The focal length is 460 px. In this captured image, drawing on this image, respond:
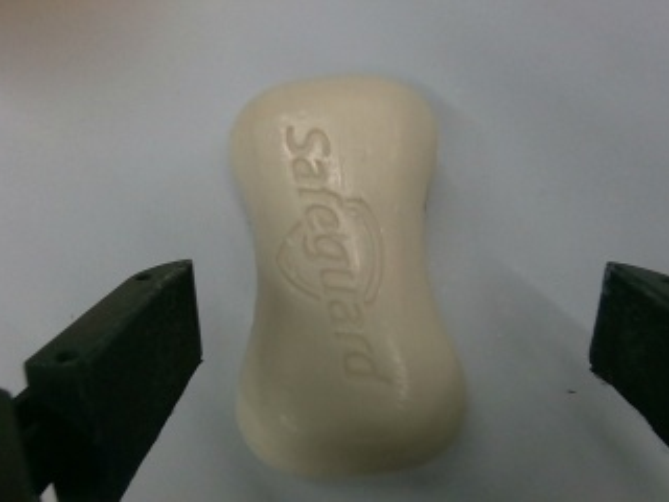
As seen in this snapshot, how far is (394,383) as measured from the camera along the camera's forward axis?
0.300ft

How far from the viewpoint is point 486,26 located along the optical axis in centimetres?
13.0

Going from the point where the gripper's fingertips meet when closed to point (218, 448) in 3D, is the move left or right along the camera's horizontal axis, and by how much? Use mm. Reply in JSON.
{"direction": "left", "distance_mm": 43}

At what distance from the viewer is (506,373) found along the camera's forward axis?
11.3 cm

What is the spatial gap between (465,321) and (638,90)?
0.081 m

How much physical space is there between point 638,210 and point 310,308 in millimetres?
92

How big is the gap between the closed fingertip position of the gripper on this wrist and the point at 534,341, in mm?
41

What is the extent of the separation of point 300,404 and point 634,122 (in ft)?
0.379

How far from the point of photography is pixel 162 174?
13.1 cm

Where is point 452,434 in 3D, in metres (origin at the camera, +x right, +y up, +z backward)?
(0.026, -0.040, -0.098)

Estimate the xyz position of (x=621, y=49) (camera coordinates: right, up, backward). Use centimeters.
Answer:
(8.2, 5.8, -12.5)

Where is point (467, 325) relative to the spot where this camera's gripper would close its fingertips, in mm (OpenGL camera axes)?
(21, -13, -4)

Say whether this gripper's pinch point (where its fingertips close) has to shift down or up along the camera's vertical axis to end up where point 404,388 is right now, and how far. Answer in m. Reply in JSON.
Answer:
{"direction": "down", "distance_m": 0.021}

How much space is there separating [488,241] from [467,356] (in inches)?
1.21

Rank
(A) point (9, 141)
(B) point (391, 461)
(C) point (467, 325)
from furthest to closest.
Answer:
(A) point (9, 141) > (C) point (467, 325) > (B) point (391, 461)

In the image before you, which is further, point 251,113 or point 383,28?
point 383,28

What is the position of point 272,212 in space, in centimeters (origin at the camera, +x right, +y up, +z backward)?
(-1.3, 0.8, -9.9)

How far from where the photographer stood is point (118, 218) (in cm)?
13.0

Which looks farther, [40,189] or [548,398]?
[40,189]

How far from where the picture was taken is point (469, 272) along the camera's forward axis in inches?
4.66

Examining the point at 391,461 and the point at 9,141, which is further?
the point at 9,141

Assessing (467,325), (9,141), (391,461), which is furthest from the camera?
(9,141)

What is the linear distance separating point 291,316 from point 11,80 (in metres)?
0.119

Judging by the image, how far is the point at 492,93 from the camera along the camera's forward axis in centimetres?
12.6

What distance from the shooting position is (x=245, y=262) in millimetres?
125

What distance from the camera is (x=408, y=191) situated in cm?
9.9
